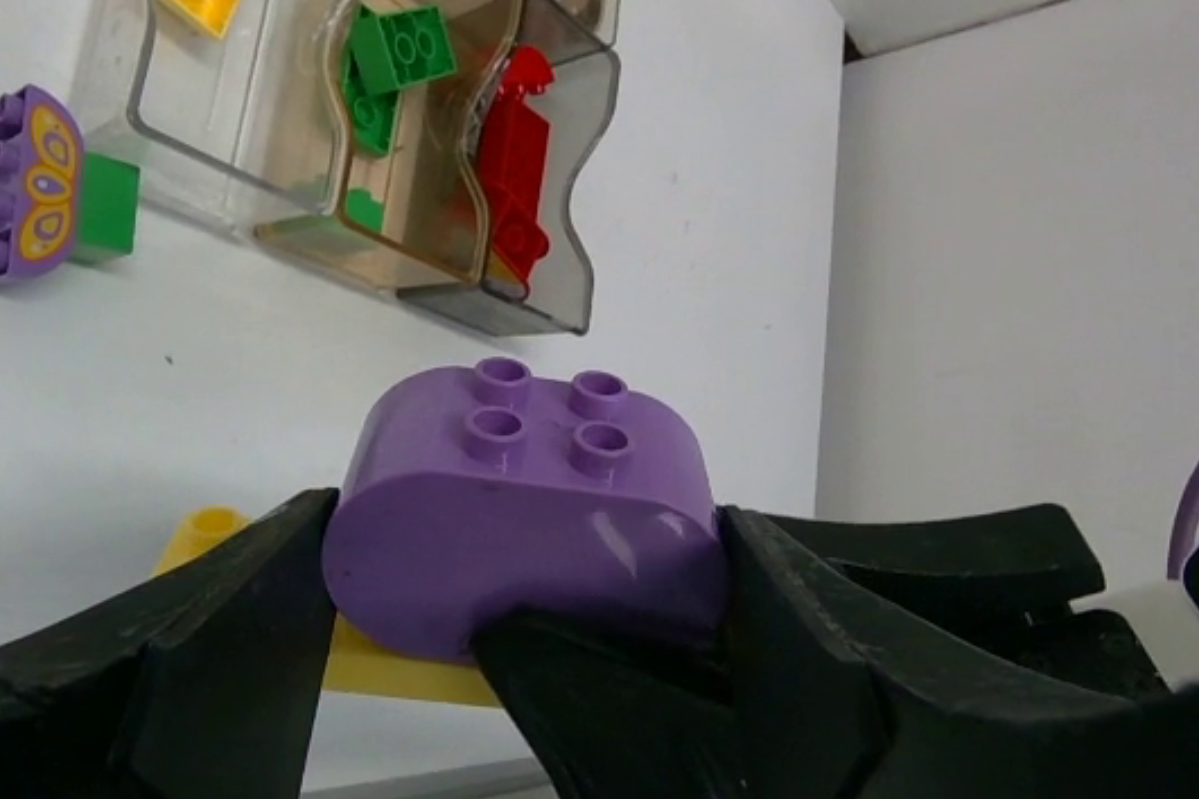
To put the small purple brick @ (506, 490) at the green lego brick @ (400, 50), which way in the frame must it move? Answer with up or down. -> up
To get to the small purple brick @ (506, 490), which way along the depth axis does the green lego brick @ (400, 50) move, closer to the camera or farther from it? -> closer
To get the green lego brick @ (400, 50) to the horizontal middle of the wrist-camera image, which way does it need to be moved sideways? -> right
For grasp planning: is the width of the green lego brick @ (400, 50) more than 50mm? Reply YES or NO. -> NO
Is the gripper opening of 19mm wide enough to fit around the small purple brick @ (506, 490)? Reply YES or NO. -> NO
